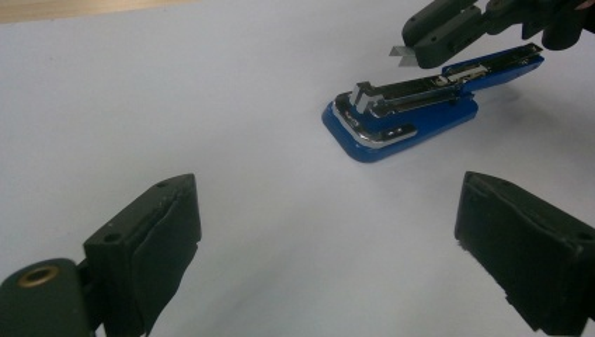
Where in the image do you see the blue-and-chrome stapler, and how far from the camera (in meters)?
(400, 117), 0.223 meters

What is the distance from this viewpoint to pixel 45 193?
163 millimetres

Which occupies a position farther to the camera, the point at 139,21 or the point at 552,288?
the point at 139,21

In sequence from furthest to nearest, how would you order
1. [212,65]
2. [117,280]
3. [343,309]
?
[212,65], [343,309], [117,280]

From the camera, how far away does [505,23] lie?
18.6 cm

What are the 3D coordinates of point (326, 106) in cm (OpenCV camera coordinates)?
(2.3, -5.0, 24.4)

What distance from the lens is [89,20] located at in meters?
0.265

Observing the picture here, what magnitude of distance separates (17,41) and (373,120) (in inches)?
10.94

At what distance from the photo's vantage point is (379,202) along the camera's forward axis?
19.3cm

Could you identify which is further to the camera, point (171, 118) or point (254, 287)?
point (171, 118)

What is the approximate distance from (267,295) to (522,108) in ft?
0.954

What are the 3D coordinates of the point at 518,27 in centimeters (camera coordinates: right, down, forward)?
(29.1, -18.7, 39.9)

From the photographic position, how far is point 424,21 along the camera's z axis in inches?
7.74

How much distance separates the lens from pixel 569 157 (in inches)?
9.88

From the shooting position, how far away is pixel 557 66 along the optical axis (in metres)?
0.348

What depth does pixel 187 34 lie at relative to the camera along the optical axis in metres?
0.275

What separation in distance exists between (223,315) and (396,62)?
0.889 feet

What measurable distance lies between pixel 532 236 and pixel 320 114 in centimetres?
18.2
